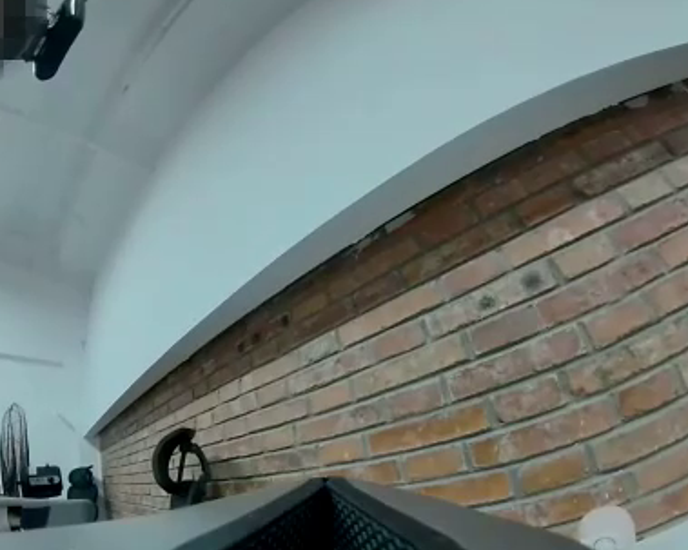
Query: Give me the depth of the spot at (171, 164).
A. 0.392 m
B. 0.750 m
C. 1.433 m
Result: C.
Query: Give me the depth of the spot at (578, 447).
A. 0.117 m
B. 0.277 m
C. 0.180 m
Result: B.
Query: Give me the depth of the spot at (414, 527).
A. 0.100 m
B. 0.184 m
C. 0.029 m
D. 0.054 m
Result: D.
Query: Give me the depth of the spot at (309, 427).
A. 0.538 m
B. 0.301 m
Result: A.
Query: Give me the depth of the spot at (369, 108).
A. 1.112 m
B. 0.571 m
C. 0.293 m
D. 0.150 m
Result: B.
Query: Give me the depth of the spot at (160, 354).
A. 0.076 m
B. 0.788 m
C. 0.165 m
D. 0.361 m
Result: B.
